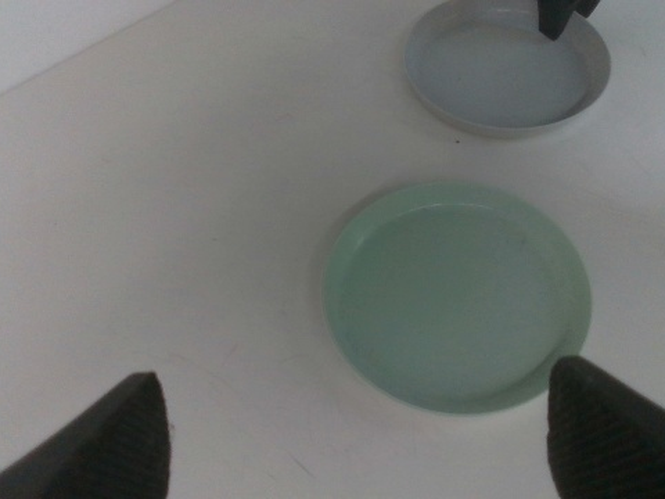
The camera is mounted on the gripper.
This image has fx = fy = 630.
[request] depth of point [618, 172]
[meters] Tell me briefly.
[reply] Measured from the camera, point [618, 172] is 0.543 meters away.
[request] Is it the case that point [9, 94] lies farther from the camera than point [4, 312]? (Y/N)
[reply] Y.
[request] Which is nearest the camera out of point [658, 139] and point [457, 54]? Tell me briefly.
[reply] Between point [658, 139] and point [457, 54], the lens is nearest to point [658, 139].
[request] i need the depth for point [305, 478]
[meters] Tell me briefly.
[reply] Along the camera's viewing axis, point [305, 478] is 0.409 meters out.
